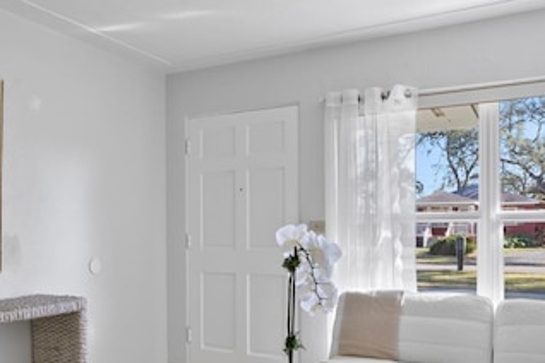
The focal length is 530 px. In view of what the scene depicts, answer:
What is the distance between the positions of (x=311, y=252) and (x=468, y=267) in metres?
2.43

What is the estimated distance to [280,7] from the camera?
3.32 m

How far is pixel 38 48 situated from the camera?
3408 millimetres

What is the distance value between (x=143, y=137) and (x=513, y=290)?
2908 mm

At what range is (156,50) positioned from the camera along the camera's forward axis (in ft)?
13.1

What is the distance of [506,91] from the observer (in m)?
3.59

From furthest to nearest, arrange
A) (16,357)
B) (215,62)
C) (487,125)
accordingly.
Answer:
1. (215,62)
2. (487,125)
3. (16,357)

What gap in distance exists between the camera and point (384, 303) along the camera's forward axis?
11.1 ft

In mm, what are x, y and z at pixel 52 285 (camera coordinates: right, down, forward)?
(-1469, 691, 3373)

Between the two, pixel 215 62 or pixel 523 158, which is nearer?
pixel 523 158

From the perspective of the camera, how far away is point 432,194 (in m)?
3.78

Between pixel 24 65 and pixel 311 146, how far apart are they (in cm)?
205

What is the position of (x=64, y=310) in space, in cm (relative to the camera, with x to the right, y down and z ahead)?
(-119, 74, 288)

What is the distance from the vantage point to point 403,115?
372 centimetres

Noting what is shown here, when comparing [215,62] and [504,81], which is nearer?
[504,81]

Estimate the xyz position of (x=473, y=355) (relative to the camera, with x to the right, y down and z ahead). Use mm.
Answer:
(1119, 987, 3058)

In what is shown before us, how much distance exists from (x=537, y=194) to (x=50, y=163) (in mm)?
3126

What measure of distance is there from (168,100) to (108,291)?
1732 mm

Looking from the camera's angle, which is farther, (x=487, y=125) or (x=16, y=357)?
(x=487, y=125)

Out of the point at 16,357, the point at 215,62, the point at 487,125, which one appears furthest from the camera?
the point at 215,62

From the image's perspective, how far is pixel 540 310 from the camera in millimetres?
3060

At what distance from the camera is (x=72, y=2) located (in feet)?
10.2

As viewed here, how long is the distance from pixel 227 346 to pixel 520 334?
7.03ft
